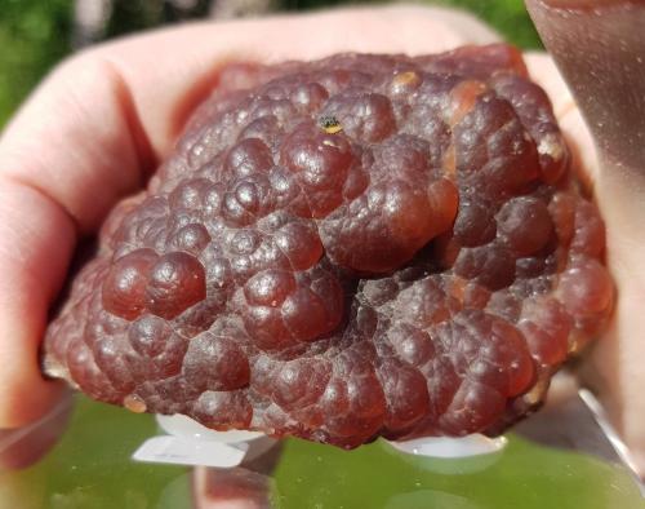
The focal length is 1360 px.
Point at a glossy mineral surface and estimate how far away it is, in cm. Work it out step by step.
Location: (347, 255)
Endpoints: (49, 328), (591, 204)
Size in pixels = √((591 - 49)² + (328 - 204)²) = 556 px
True size ≈ 9.0 cm
Depth = focal length × true size / size in pixels = 1360 × 9.0 / 556 = 22.0 cm
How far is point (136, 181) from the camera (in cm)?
29.4
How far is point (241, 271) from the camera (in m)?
0.215
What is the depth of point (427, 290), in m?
0.223
